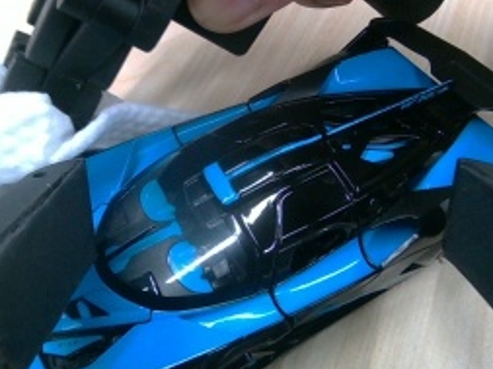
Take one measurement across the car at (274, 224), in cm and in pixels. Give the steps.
Real span ≈ 6.1 cm
Edges: (222, 110), (321, 326)
Span in the image = √((321 − 222)² + (326 − 110)²) = 238 px
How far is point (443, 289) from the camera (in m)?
0.117
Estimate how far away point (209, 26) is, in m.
0.099
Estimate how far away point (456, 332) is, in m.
0.110
